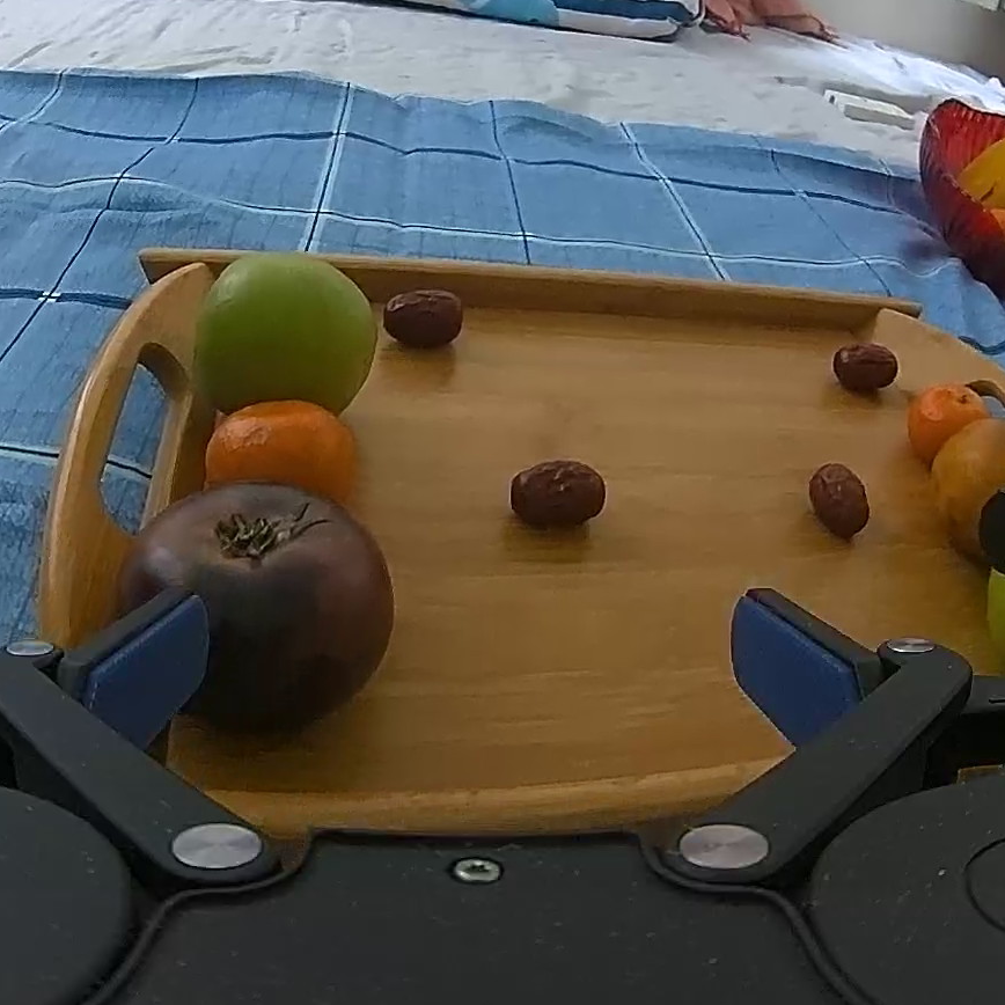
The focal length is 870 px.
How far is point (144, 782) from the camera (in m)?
0.067
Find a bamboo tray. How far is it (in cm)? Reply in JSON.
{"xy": [552, 683], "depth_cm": 22.2}
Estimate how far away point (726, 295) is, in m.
0.396
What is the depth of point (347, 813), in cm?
16.3
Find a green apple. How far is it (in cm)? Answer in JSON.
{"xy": [283, 329], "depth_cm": 25.9}
